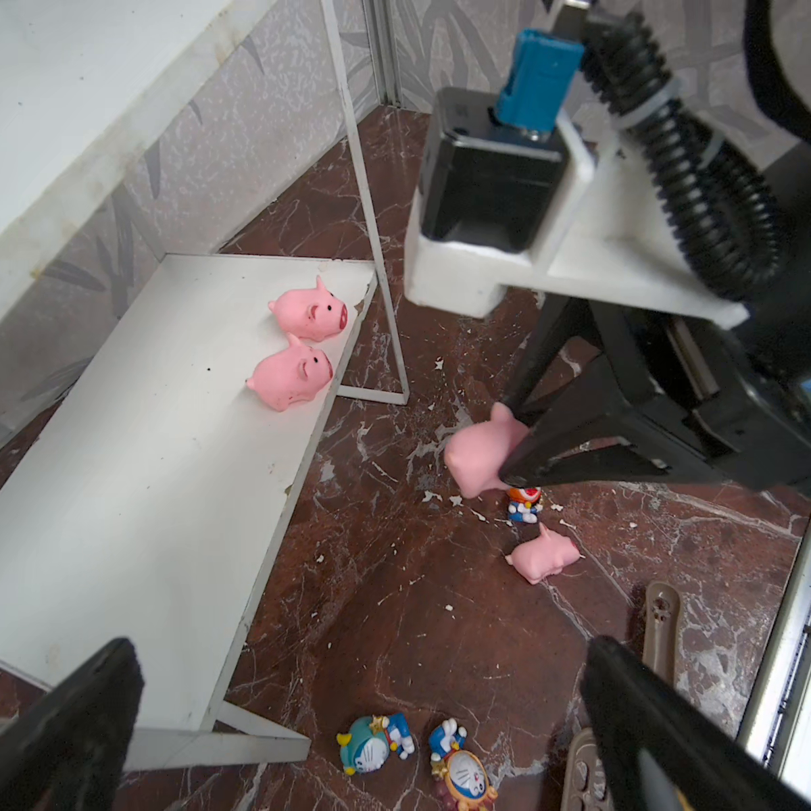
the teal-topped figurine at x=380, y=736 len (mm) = 48
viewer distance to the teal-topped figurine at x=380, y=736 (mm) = 301
